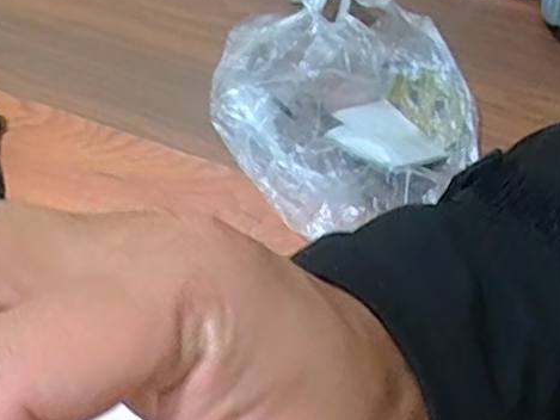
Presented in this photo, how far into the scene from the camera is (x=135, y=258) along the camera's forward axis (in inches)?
5.06

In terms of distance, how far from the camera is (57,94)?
2.489ft

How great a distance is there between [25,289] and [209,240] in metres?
0.03

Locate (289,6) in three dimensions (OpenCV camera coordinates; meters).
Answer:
(0.010, -0.214, 0.754)

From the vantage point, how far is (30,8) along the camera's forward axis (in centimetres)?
83.1

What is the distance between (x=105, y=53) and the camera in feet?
2.56

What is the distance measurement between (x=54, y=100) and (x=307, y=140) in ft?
0.92

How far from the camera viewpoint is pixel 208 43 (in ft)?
2.50

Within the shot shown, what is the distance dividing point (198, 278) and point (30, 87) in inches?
27.77

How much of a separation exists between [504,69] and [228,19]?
0.955 feet

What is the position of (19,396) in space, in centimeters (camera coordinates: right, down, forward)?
(-3.9, 2.8, 11.0)

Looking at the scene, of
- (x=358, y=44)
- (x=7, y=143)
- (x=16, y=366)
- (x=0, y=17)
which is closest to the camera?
(x=16, y=366)

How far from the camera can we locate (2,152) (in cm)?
72.2

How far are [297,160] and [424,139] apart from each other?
0.393 ft

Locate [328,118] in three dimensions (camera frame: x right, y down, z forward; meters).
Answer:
(0.046, -0.086, 0.674)

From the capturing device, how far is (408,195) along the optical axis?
24.18 inches

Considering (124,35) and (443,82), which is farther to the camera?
(124,35)

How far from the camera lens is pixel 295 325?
0.431ft

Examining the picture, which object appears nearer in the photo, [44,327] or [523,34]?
[44,327]

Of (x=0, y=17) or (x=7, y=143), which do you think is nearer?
(x=7, y=143)

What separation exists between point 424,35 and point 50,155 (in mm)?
384

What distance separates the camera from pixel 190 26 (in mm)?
778

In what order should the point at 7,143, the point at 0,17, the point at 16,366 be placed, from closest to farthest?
1. the point at 16,366
2. the point at 7,143
3. the point at 0,17
